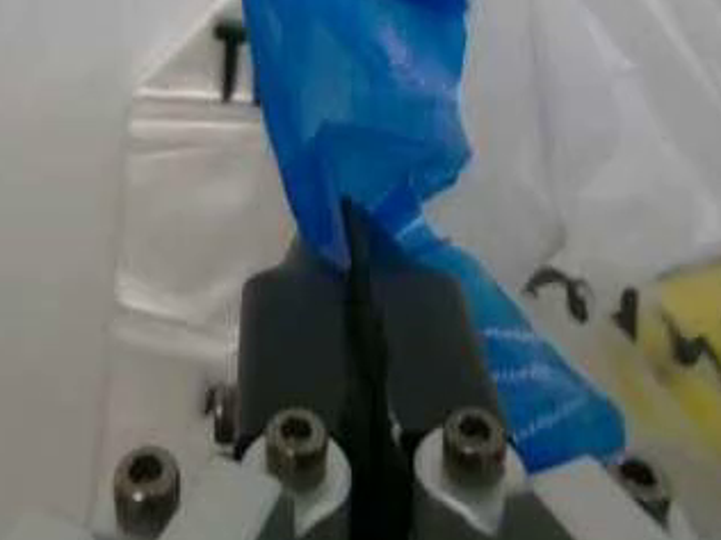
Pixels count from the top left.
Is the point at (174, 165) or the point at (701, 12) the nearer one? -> The point at (174, 165)
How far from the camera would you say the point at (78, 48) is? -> Roughly 37.0 centimetres
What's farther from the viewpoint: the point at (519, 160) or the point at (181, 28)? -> The point at (519, 160)
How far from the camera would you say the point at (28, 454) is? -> Roughly 41.4 centimetres
